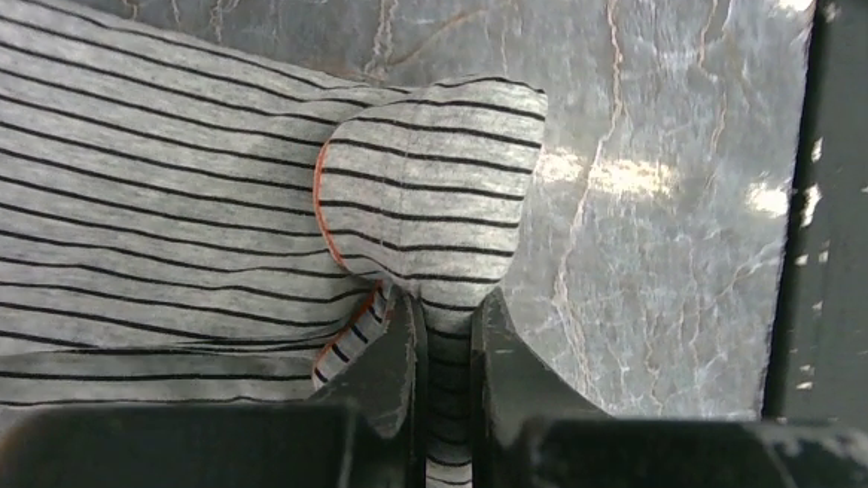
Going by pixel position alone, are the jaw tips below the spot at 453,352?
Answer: No
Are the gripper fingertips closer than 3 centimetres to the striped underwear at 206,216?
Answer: No
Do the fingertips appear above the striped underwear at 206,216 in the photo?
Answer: No
